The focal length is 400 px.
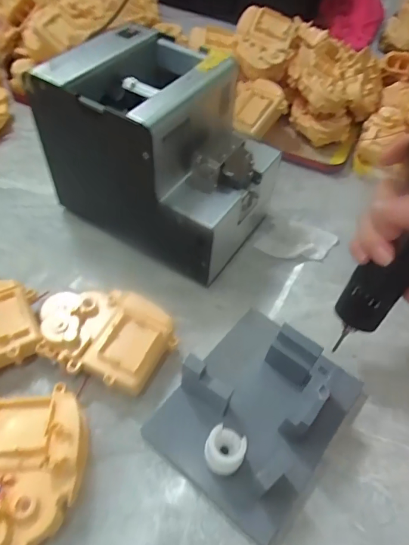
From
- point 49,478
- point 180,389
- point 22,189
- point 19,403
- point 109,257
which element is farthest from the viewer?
point 22,189

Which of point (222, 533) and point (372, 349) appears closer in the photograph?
point (222, 533)

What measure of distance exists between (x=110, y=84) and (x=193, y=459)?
1.062 feet

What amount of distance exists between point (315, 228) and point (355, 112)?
0.203 metres

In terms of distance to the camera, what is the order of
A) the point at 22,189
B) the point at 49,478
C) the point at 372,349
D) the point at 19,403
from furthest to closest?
the point at 22,189 > the point at 372,349 > the point at 19,403 > the point at 49,478

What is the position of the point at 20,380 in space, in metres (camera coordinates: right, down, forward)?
(-0.142, 0.083, 0.309)

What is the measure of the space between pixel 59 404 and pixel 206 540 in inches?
5.07

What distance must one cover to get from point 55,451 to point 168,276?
179mm

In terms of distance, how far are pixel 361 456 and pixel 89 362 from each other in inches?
8.19

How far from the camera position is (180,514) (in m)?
0.260

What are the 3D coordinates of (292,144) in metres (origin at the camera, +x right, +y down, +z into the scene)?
(0.113, -0.165, 0.514)

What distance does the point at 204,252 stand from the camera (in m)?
0.335

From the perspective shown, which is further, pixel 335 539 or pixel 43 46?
pixel 43 46

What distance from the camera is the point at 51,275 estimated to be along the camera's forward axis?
373 mm

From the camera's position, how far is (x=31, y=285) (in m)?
0.367

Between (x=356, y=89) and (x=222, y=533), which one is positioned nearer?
(x=222, y=533)

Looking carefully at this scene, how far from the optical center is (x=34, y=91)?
0.318 metres

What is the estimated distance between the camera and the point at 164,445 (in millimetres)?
283

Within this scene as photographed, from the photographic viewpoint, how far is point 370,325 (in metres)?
0.283

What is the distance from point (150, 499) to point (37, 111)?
0.309m

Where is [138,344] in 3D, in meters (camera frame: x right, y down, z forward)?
(-0.050, 0.054, 0.299)

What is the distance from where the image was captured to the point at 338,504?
0.881 feet

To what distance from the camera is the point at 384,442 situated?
0.295m
